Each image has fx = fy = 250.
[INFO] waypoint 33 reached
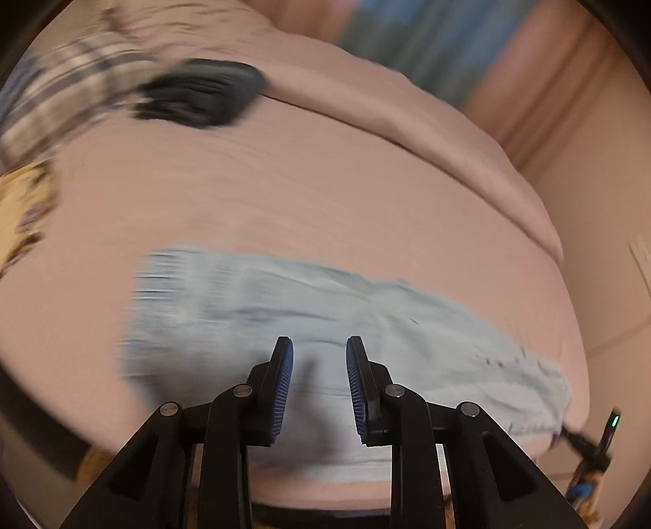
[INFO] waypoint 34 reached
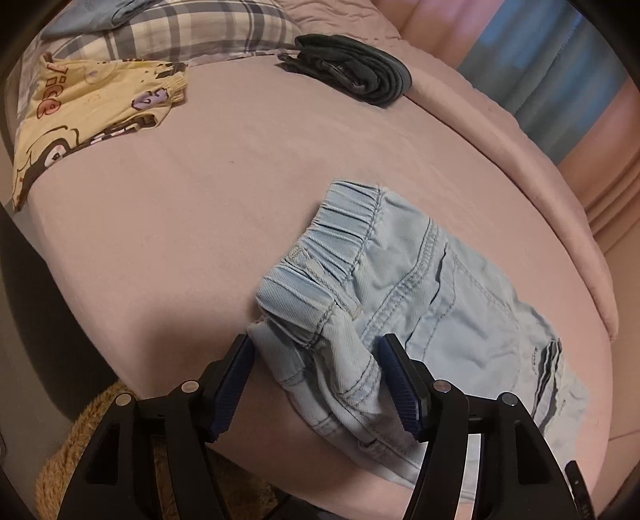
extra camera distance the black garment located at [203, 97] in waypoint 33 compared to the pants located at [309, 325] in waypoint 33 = 2.8 inches
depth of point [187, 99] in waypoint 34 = 8.0 inches
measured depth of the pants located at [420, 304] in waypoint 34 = 5.0 inches
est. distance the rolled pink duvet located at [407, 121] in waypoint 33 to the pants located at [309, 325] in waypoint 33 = 20.1 inches
